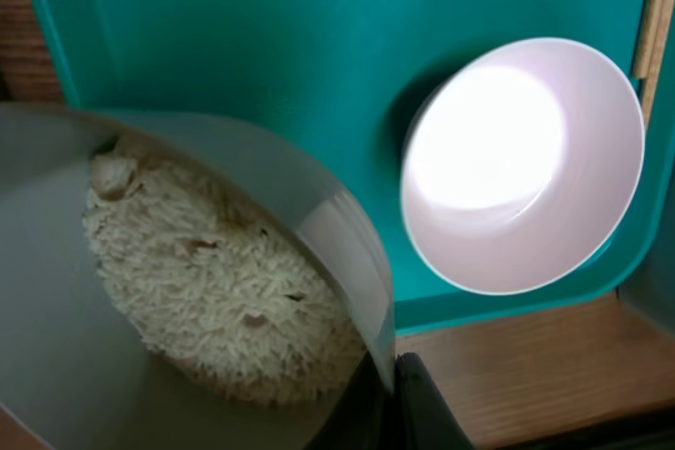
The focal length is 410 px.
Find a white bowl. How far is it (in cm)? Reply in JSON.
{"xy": [525, 145], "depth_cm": 22.2}
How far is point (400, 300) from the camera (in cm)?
24.7
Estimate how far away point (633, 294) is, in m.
0.279
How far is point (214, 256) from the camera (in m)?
0.112
